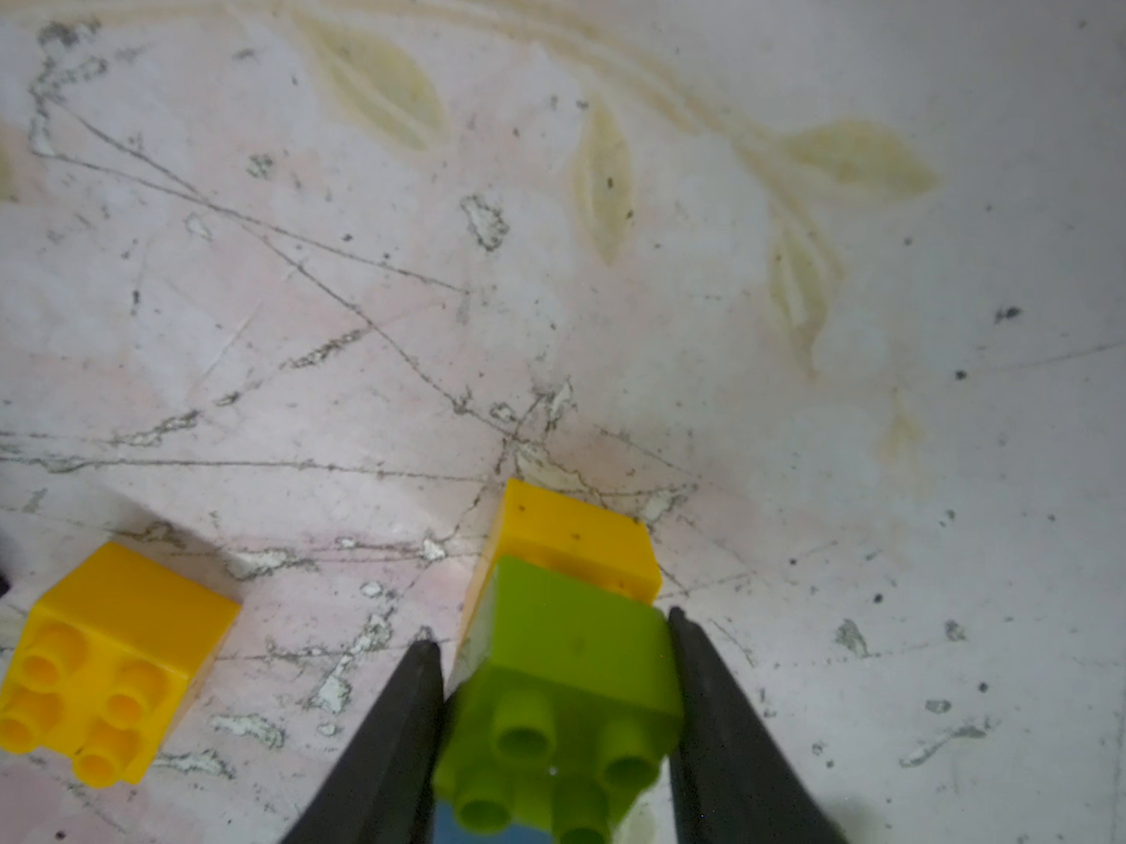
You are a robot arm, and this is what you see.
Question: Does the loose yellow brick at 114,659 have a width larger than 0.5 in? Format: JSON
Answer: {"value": true}

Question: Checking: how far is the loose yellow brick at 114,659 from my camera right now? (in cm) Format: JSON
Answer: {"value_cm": 10.2}

